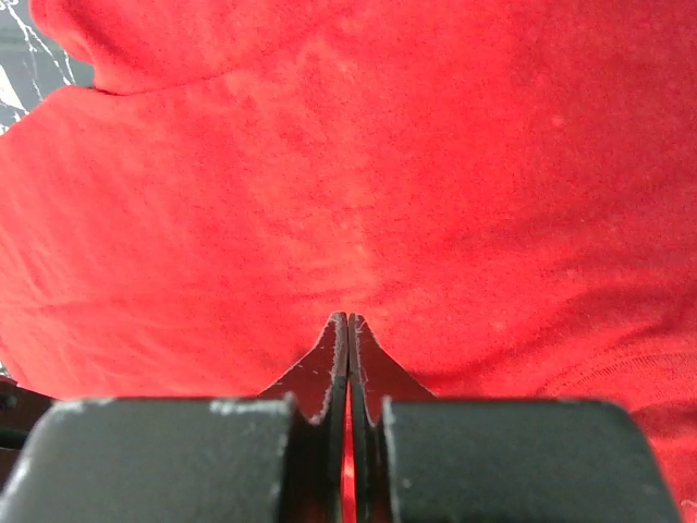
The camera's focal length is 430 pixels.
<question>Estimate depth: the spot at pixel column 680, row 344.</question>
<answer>13 cm</answer>
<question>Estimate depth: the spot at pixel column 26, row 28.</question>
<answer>22 cm</answer>
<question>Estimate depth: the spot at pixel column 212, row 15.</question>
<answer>17 cm</answer>
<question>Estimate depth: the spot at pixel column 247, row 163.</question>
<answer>19 cm</answer>
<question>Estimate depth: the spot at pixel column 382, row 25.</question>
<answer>14 cm</answer>
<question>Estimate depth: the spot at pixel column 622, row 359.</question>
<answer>14 cm</answer>
